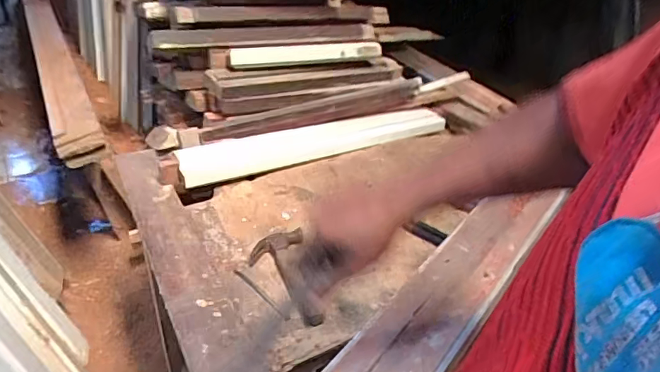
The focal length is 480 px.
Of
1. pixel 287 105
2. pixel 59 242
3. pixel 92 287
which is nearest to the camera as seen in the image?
pixel 287 105

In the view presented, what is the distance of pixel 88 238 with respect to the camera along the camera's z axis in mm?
2121

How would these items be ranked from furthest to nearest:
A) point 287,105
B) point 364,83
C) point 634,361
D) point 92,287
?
point 92,287
point 364,83
point 287,105
point 634,361

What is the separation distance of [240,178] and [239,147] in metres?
0.092

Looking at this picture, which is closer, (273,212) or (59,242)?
(273,212)

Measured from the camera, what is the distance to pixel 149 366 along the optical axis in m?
1.409

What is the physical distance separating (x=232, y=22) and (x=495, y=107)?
1025mm

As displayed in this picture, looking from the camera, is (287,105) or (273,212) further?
(287,105)

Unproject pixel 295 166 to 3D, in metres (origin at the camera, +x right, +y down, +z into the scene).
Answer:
(-0.090, -0.050, 1.235)

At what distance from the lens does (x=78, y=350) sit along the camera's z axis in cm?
145.8

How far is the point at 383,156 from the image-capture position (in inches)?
51.81

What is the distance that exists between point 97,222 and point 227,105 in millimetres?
1221

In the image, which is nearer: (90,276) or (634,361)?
(634,361)

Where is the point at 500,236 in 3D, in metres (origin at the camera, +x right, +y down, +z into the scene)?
(0.313, 0.093, 0.884)

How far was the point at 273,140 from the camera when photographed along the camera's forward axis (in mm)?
1292

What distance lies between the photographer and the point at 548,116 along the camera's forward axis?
45.4 centimetres

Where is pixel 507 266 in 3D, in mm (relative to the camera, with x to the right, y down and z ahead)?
(298, 136, 813)

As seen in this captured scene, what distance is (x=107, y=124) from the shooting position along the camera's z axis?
2280mm

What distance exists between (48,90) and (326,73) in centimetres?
90.1

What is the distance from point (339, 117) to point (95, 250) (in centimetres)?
126.7

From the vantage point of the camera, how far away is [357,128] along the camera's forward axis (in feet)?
4.547

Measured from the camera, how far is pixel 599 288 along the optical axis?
0.199 m

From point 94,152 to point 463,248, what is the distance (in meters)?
1.108
